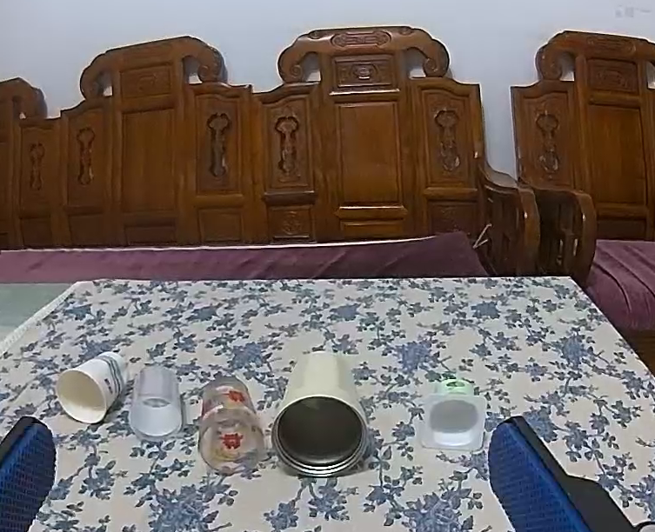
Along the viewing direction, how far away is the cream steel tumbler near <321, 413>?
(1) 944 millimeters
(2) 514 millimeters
2
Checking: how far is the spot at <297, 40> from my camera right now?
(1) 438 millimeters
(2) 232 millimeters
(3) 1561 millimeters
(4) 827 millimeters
3
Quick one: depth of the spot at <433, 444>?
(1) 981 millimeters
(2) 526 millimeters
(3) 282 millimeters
2
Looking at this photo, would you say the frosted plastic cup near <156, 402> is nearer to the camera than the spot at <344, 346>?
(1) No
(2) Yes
2
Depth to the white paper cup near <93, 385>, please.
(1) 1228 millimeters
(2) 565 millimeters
2
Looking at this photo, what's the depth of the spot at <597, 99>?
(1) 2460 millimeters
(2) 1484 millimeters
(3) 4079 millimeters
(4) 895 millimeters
2
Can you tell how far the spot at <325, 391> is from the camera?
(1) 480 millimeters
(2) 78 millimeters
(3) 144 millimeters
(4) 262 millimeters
1
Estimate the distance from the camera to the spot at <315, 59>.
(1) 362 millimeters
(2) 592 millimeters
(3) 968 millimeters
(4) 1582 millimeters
4
